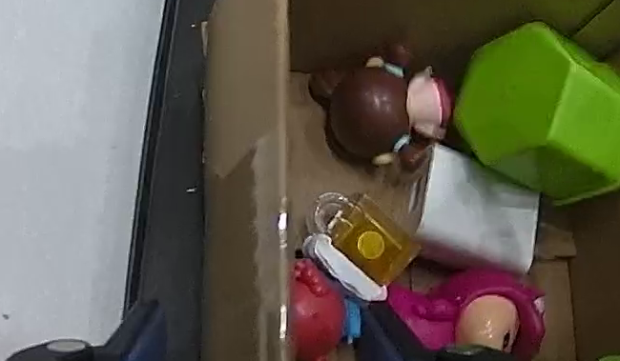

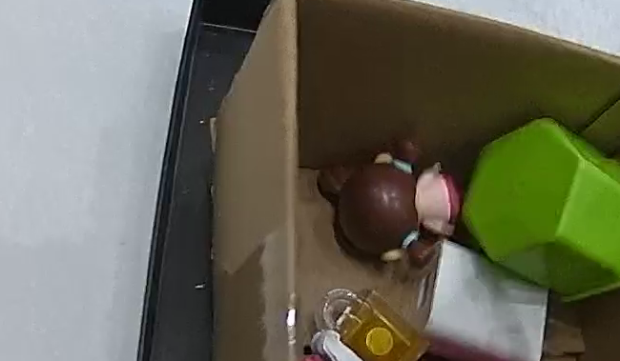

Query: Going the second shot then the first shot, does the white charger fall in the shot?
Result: No.
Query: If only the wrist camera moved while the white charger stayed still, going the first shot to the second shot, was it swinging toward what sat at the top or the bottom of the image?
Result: The top.
